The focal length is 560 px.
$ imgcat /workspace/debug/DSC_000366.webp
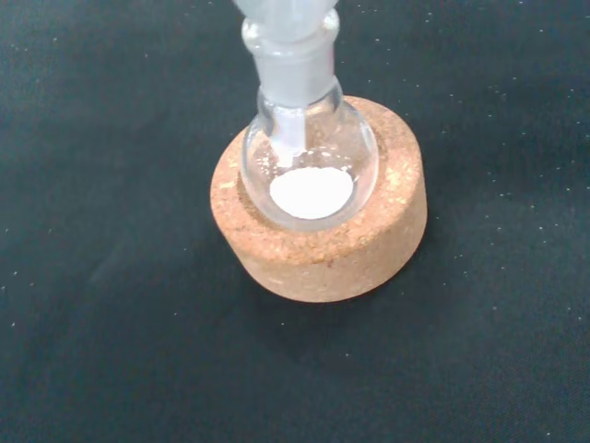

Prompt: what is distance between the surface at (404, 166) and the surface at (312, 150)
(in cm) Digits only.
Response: 3.3

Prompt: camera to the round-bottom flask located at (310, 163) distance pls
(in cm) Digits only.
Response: 19.1

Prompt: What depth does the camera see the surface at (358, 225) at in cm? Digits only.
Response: 18.6

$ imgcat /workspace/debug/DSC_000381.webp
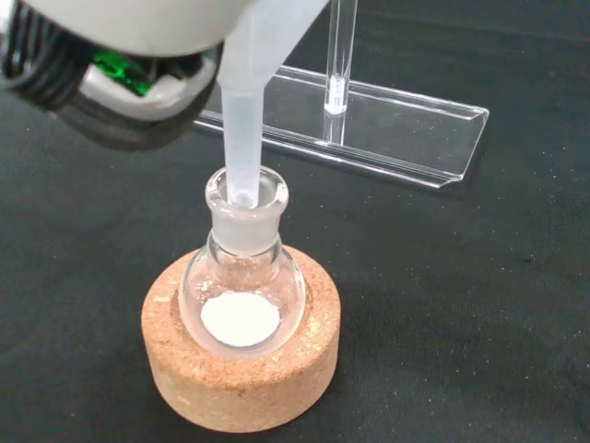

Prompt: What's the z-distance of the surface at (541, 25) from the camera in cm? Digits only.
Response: 56.0

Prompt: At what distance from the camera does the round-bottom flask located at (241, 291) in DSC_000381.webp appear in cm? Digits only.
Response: 21.2

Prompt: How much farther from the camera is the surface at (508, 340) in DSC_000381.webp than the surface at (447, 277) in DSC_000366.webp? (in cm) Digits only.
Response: 5.1

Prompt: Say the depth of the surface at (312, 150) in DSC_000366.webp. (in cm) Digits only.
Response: 18.8

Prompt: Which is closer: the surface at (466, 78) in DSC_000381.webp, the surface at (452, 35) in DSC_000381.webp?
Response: surface at (466, 78) in DSC_000381.webp

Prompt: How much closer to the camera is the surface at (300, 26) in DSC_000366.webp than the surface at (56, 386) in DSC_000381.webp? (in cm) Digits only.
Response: 8.4

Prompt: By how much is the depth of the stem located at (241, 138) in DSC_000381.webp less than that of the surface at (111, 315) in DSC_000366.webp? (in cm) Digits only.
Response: 5.9

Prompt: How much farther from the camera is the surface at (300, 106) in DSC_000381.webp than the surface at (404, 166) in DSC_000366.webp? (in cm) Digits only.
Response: 21.5

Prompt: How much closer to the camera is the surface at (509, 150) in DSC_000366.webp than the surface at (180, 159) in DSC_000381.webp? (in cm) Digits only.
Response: 13.3

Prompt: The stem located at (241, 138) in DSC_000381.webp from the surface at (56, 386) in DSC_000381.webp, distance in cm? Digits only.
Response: 13.6

